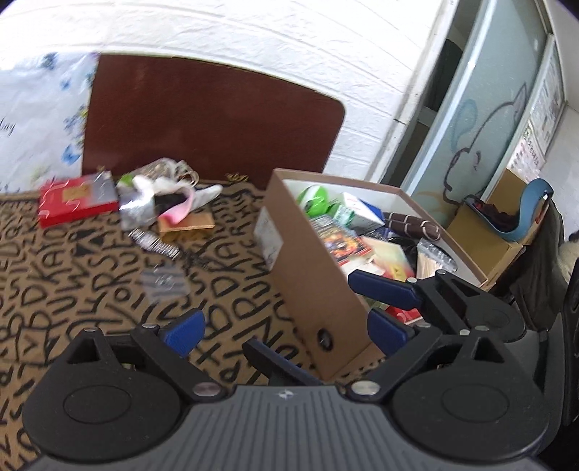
Compare pixel (166, 320) with pixel (430, 226): which one is closer to the camera? Answer: pixel (166, 320)
Between pixel (184, 372) and pixel (192, 302), which is nearer the lens? Answer: pixel (184, 372)
Quick one: pixel (71, 333) nearer the lens than pixel (203, 20)? Yes or no? Answer: yes
Looking at this photo, what's the depth of pixel (401, 123)? Answer: 25 inches
Estimate the distance that separates pixel (184, 372) and pixel (166, 320). Answer: 9 inches
